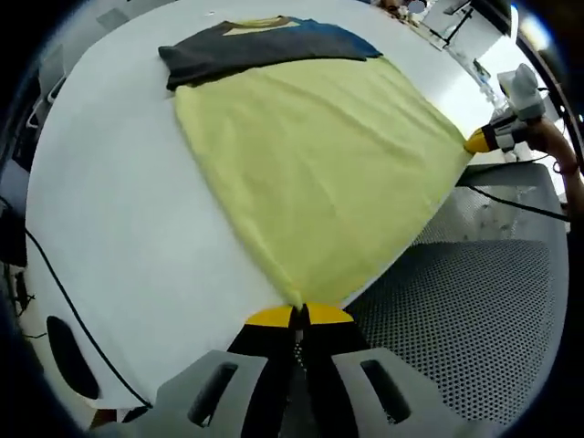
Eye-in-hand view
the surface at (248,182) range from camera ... 135 mm
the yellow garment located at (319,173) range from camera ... 148 mm
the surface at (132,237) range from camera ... 107 mm
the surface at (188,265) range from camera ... 113 mm
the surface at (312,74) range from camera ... 180 mm
